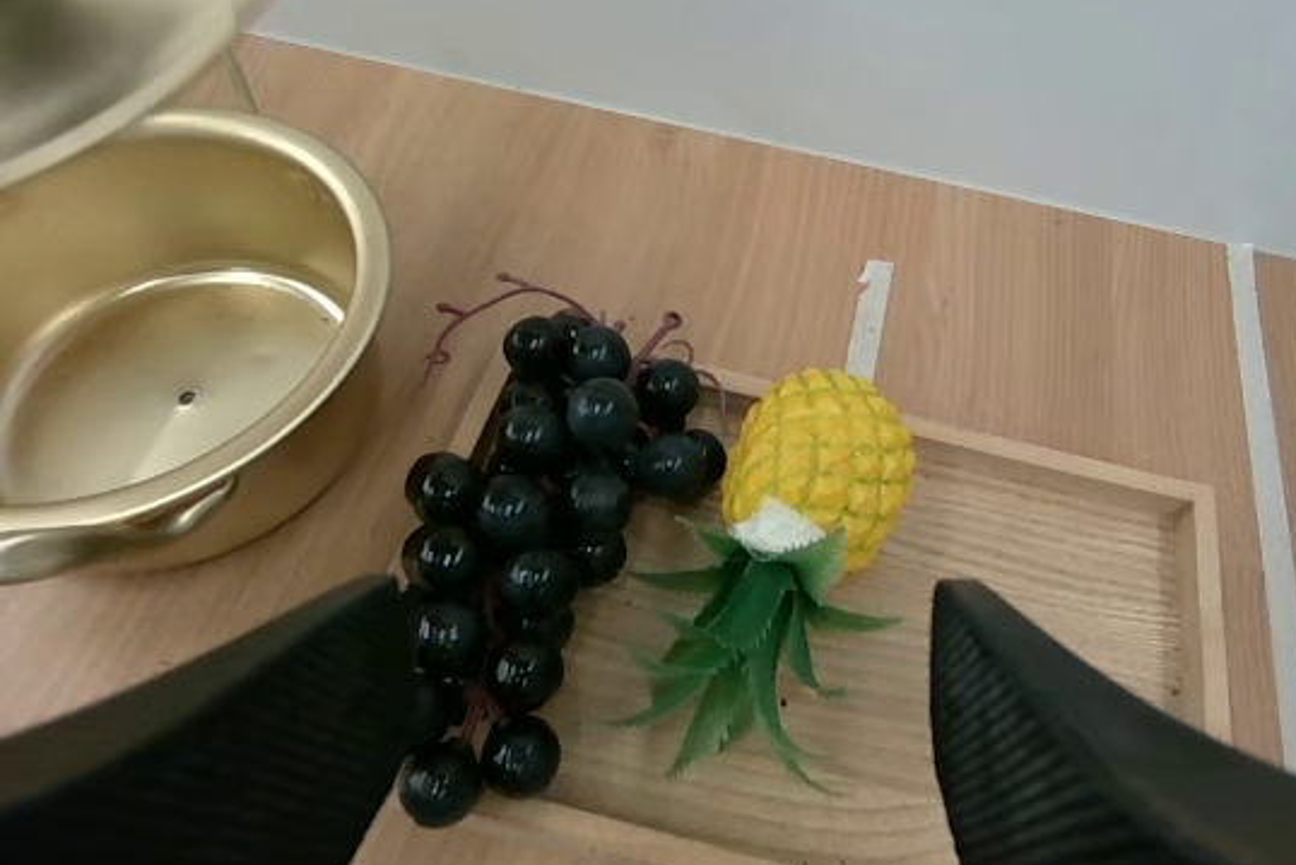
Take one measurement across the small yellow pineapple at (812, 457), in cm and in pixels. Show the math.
True span ≈ 5.4 cm
Endpoints: (740, 428), (905, 495)
Span in the image = √((905 - 740)² + (495 - 428)²) = 178 px
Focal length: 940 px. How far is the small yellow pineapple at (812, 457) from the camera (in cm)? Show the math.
Depth = focal length · true span / span in the image = 940 · 5.4 / 178 = 28.5 cm
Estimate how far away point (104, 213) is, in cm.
32.9
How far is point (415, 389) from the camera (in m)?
0.350
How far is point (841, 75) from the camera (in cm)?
40.6
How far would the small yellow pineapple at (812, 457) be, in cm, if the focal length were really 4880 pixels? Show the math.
Depth = focal length · true span / span in the image = 4880 · 5.4 / 178 = 148.0 cm
